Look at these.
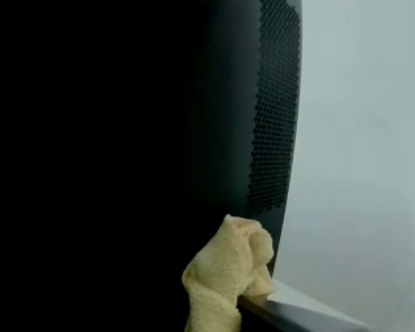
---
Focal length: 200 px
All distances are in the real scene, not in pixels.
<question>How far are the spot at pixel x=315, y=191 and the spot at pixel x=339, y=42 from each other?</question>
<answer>~33.5 centimeters.</answer>
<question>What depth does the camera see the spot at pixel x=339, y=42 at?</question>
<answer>~35.4 centimeters.</answer>
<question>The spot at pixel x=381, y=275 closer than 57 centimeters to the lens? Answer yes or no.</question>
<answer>Yes.</answer>
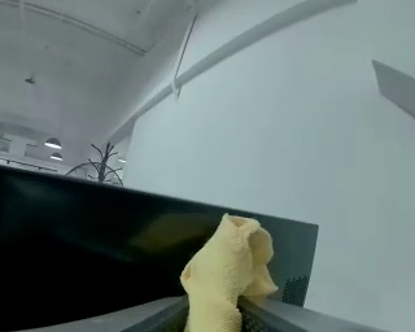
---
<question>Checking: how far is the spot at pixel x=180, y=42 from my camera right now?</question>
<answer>~177.7 centimeters.</answer>
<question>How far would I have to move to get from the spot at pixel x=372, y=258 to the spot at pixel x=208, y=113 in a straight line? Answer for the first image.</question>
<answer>~41.4 centimeters.</answer>
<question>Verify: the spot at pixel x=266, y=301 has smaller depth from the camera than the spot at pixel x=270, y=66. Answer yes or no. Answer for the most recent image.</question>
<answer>Yes.</answer>
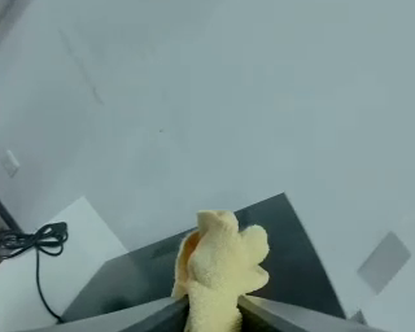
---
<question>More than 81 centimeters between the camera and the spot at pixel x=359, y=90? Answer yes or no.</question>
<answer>No.</answer>
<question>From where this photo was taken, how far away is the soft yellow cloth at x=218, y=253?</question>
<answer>~9.7 centimeters.</answer>
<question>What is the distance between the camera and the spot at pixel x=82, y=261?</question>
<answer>~39.9 centimeters.</answer>
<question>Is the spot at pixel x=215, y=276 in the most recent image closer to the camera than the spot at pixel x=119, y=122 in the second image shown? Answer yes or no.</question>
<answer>Yes.</answer>
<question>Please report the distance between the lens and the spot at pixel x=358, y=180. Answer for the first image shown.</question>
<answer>~33.2 centimeters.</answer>
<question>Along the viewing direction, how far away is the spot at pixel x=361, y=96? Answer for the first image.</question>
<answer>~33.3 centimeters.</answer>
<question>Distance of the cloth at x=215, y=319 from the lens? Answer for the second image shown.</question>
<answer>~7.6 centimeters.</answer>
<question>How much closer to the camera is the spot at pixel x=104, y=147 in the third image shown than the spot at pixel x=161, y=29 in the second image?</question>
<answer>196.7 centimeters.</answer>
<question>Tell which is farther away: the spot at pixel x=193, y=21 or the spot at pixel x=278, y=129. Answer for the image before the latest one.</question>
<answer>The spot at pixel x=193, y=21.</answer>
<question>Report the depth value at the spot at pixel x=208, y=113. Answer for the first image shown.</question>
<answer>~12.0 centimeters.</answer>
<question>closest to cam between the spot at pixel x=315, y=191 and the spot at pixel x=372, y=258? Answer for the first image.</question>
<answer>The spot at pixel x=372, y=258.</answer>
